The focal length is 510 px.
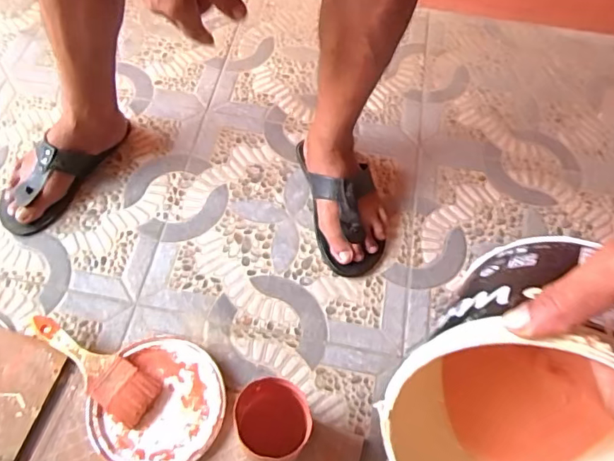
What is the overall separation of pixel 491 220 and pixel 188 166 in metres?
0.520

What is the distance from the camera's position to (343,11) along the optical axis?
0.578m

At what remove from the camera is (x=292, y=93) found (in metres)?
0.981

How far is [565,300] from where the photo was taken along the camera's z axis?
0.896 ft

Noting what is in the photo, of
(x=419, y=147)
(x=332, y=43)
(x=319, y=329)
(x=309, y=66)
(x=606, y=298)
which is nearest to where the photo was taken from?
(x=606, y=298)

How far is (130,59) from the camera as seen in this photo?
975 mm

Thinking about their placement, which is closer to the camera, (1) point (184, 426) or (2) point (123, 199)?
(1) point (184, 426)

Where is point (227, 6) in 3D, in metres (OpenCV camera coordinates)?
(-0.081, -0.226, 0.509)

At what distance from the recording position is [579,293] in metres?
0.269

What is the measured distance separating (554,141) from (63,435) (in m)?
0.935

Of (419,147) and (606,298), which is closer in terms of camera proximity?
(606,298)

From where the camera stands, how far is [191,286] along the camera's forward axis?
763 millimetres

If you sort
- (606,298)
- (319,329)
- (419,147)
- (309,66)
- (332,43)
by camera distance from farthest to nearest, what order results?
(309,66) > (419,147) > (319,329) > (332,43) > (606,298)

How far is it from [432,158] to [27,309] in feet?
2.325

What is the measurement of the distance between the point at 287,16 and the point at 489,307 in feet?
3.065

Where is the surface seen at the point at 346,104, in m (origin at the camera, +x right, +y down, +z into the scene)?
(0.053, -0.174, 0.709)

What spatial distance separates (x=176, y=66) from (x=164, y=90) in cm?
6.0

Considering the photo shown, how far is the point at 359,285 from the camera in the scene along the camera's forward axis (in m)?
0.785

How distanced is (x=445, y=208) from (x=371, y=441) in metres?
0.400

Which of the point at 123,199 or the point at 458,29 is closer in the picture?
the point at 123,199

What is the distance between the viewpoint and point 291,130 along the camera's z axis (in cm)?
92.9

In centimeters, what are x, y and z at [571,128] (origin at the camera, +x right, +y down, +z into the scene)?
(48.7, -18.9, 97.2)

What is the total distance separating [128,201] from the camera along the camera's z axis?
2.717ft
